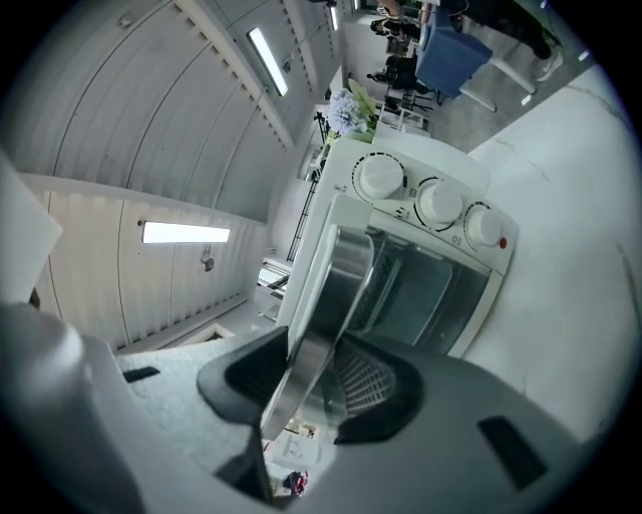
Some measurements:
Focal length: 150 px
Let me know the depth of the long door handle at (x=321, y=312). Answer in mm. Depth: 77 mm.
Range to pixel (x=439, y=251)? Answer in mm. Approximately 136 mm.
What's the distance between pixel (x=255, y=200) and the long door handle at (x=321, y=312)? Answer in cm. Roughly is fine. I'd say 321 cm.
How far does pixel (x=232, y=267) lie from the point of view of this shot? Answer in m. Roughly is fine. It's 2.93 m away.
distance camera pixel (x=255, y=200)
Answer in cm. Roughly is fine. It's about 282 cm away.
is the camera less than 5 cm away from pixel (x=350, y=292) no
